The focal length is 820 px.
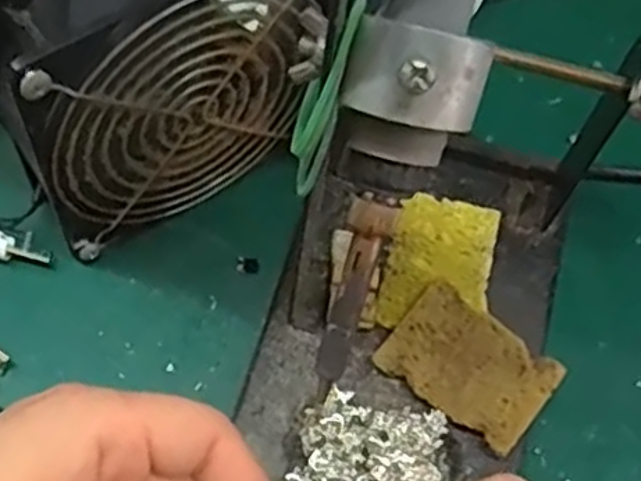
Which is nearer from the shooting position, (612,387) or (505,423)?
(505,423)

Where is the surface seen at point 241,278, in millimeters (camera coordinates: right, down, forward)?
(-32, 16, 332)

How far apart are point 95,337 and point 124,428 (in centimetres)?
12.0

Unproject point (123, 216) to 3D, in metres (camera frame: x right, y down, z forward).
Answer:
(-0.077, -0.010, 0.315)

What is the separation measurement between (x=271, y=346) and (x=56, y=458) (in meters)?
0.129

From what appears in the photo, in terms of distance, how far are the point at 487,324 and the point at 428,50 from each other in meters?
0.150

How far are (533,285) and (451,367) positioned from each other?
53 mm

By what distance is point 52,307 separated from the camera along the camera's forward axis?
320 mm

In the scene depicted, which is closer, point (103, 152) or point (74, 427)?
point (74, 427)

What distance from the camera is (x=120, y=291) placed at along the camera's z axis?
32.7 centimetres

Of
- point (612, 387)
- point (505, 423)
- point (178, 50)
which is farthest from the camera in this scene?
point (612, 387)

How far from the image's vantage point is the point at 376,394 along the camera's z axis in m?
0.305

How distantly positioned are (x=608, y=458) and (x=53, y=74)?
23.5 cm

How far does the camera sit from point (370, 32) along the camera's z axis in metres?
0.188

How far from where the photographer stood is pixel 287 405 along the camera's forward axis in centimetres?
30.0

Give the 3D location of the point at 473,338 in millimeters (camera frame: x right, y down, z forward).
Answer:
(54, 36, 306)

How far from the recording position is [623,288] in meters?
0.343

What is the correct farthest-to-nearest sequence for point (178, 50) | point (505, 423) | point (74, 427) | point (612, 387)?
point (612, 387) > point (505, 423) > point (178, 50) > point (74, 427)

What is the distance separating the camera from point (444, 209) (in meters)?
0.336

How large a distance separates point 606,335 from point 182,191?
173 mm

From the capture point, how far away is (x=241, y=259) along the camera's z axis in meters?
0.334

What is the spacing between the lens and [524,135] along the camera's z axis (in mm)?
378

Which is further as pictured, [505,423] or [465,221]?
[465,221]
